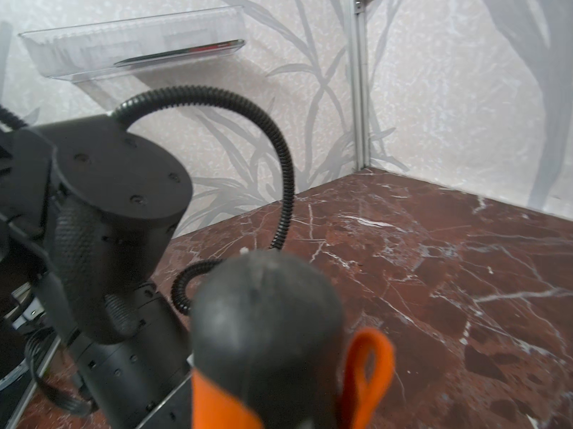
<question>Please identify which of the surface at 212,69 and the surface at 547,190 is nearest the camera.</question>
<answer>The surface at 547,190.</answer>
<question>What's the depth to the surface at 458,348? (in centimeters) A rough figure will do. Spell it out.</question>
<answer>Twenty-four centimetres.</answer>
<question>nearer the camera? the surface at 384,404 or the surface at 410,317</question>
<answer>The surface at 384,404.</answer>
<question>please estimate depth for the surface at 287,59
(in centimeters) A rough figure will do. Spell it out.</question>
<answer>Sixty centimetres.</answer>
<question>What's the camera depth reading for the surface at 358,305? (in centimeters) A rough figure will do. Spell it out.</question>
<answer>Twenty-nine centimetres.</answer>
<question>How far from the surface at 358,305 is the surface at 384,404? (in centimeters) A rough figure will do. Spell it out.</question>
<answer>Ten centimetres.</answer>
